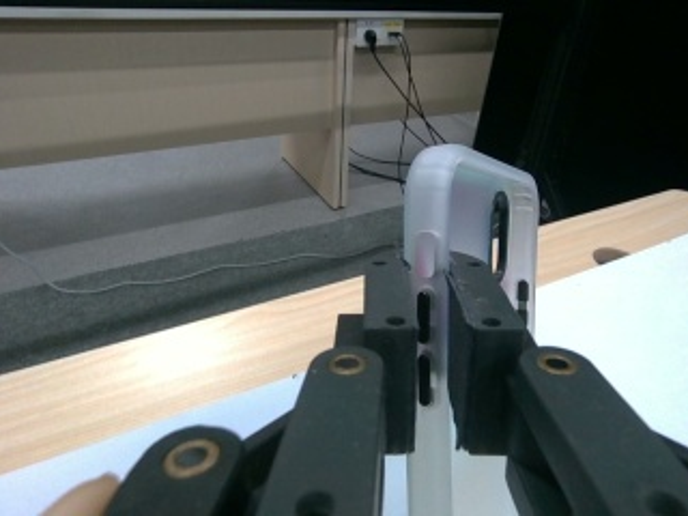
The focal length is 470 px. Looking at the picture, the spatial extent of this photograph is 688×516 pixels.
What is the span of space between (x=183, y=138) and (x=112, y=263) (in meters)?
0.383

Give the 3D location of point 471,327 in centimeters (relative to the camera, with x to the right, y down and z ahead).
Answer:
(2.1, 1.2, 7.6)

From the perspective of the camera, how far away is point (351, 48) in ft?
4.560

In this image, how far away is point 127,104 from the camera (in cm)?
120.8

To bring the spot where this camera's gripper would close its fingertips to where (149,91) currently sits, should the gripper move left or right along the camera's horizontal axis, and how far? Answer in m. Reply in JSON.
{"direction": "left", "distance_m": 0.507}

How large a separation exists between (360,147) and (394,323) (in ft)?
5.519

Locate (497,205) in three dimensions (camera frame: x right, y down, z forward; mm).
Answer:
(45, -15, 133)

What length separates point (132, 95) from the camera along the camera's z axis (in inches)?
47.45

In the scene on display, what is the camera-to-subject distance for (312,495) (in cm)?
5.1

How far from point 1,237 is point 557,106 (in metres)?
1.455

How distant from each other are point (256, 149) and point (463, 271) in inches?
59.93

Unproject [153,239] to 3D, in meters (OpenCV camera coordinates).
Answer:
(-0.534, -0.052, 1.368)

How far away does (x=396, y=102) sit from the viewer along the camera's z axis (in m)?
1.579

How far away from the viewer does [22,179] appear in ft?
4.170

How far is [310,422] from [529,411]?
0.104 ft

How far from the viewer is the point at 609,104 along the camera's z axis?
1.137 meters

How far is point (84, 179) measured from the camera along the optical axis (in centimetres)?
132.2

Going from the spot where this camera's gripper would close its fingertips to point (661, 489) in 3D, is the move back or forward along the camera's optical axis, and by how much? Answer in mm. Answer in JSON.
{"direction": "back", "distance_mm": 66}

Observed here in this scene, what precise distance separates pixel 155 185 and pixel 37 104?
33.8 cm

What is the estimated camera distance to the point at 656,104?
102.5cm

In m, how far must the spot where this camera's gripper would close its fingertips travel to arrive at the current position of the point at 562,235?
0.364

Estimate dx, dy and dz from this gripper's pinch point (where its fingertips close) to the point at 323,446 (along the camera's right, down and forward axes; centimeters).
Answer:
(-2.2, 1.5, -5.5)
